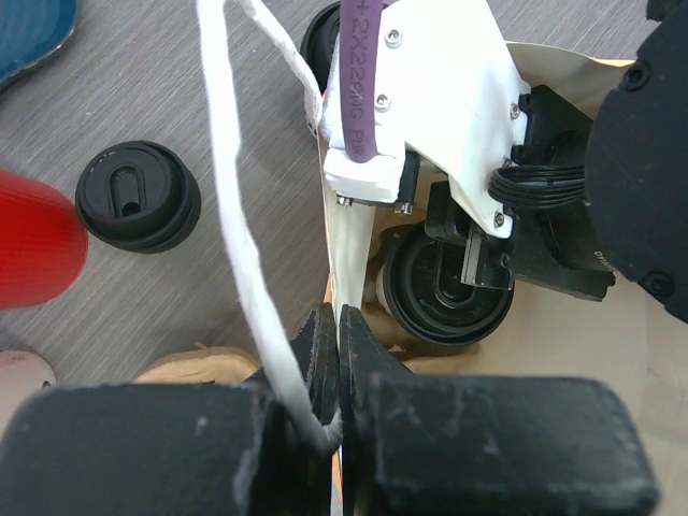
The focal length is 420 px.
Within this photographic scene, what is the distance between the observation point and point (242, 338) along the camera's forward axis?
1.234ft

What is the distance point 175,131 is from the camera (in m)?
0.37

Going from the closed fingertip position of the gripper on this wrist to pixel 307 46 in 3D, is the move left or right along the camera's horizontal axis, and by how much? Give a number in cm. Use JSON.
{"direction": "left", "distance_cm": 2.1}

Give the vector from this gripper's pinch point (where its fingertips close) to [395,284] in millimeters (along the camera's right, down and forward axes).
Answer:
(36, -3, 128)

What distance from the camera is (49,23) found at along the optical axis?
0.33 meters

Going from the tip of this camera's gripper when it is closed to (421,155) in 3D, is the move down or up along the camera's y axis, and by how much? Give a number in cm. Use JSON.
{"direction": "up", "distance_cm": 4.8}

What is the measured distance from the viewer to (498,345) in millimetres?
285

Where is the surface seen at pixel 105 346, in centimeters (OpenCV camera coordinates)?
(-20.2, 7.3, 35.4)

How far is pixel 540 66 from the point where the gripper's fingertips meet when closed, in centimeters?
11.7

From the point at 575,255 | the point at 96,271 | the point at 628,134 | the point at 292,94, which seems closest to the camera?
the point at 628,134

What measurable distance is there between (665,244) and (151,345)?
0.36 meters

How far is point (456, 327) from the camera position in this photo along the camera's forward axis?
27.3 centimetres

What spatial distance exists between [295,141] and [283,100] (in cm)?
3.9

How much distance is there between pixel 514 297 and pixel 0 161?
41.7 cm

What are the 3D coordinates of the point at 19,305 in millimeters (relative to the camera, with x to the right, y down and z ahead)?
(-242, 34, 310)

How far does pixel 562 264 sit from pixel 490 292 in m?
0.11

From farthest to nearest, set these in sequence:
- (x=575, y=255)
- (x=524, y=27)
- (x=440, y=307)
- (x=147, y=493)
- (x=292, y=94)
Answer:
1. (x=524, y=27)
2. (x=292, y=94)
3. (x=440, y=307)
4. (x=575, y=255)
5. (x=147, y=493)

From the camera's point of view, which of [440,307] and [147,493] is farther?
[440,307]

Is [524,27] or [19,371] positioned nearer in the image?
[19,371]

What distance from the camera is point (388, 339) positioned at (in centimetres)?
34.4

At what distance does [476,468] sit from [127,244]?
34.1 centimetres

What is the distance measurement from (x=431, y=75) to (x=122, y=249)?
0.33 metres

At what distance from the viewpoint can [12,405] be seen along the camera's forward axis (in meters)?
0.27

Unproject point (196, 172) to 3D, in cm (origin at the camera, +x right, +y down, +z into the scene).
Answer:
(-13.1, -7.7, 37.1)

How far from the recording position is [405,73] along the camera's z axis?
114 millimetres

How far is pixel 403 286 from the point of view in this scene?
0.895 ft

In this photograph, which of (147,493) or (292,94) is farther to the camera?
(292,94)
